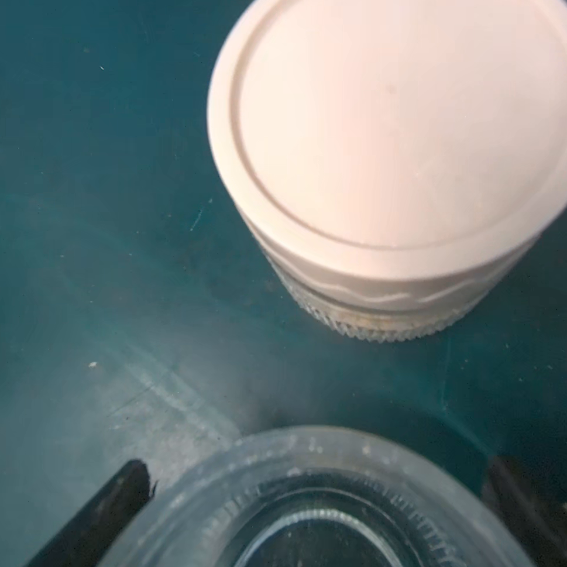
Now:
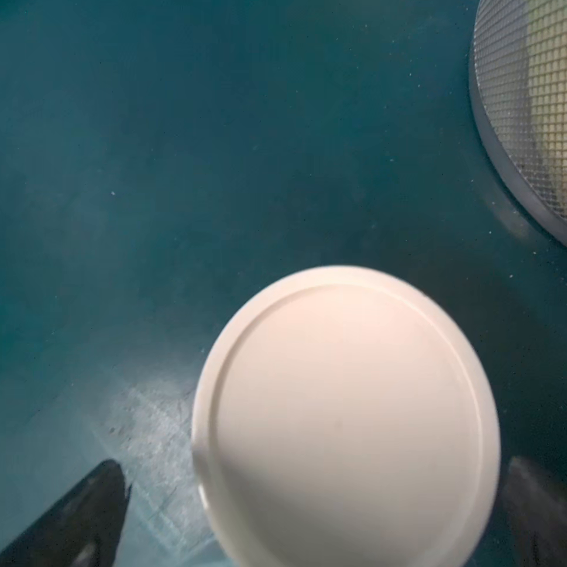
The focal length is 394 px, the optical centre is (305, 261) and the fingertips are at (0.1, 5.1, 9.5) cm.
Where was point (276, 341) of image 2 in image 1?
[302, 27]
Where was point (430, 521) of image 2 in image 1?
[521, 178]
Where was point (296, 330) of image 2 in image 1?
[326, 11]
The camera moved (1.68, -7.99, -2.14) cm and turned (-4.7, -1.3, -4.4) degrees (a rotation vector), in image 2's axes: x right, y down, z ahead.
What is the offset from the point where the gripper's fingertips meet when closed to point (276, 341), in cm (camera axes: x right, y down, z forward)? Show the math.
Same point in image 1: (302, 27)
Lens distortion: small
Corrected for the turn = (302, 27) rotated by (4.7, 1.3, 4.4) degrees = (331, -18)
Shift in y = -18 - 341 = -359 px
Pixels from centre = -18 - 261 = -279 px
Depth = (focal length * move down - pixels from centre * move ahead) / shift = (394 * (-7.99) - (-279) * (-2.14)) / (-359) = (-3148.06 - 597.06) / (-359) = -3745.12 / (-359) = 10.4 cm
Right of the camera = (x - centre x) * depth / focal length = (276 - 305) * 10.4 / 394 = -0.8 cm
Down from the camera = (y - centre y) * depth / focal length = (341 - 261) * 10.4 / 394 = 2.1 cm
From the fingertips = (right, down, depth) - fingertips = (-0.8, 2.1, 10.4) - (0.1, 5.1, 9.5) = (-0.9, -3.0, 0.9) cm
If I closed now, would that point be between the fingertips? no
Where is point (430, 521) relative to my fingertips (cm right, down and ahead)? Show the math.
Same point in image 1: (521, 178)
Lens distortion: small
Corrected for the turn = (521, 178) rotated by (4.7, 1.3, 4.4) degrees = (544, 160)
Shift in y = 160 - 521 = -361 px
Pixels from centre = 160 - 261 = -101 px
Depth = (focal length * move down - pixels from centre * move ahead) / shift = (394 * (-7.99) - (-101) * (-2.14)) / (-361) = (-3148.06 - 216.14) / (-361) = -3364.2 / (-361) = 9.3 cm
Right of the camera: about 3.0 cm
Down from the camera: about 5.8 cm
From the fingertips = (right, down, depth) - fingertips = (3.0, 5.8, 9.3) - (0.1, 5.1, 9.5) = (2.9, 0.7, -0.2) cm
If I closed now, would that point be between the fingertips? maybe
